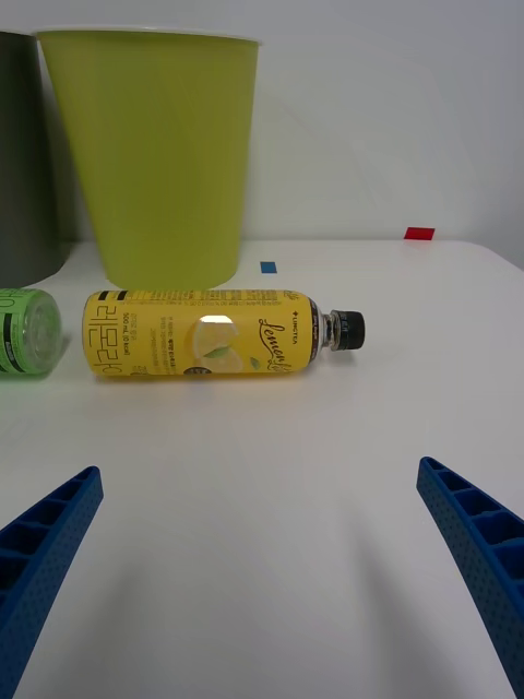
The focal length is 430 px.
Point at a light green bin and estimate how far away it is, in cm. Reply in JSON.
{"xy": [158, 149], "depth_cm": 36.9}
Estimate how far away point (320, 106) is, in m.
0.529
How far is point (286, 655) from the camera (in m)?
0.177
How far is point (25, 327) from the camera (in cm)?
29.6
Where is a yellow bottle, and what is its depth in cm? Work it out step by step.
Position in the image: (223, 331)
Opposite edges: (83, 334), (363, 329)
Span in pixels = sqrt((363 - 83)**2 + (334 - 329)**2) = 280 px
Actual span ~ 20.3 cm
Distance = focal length * actual span / span in pixels = 430 * 20.3 / 280 = 31.2 cm
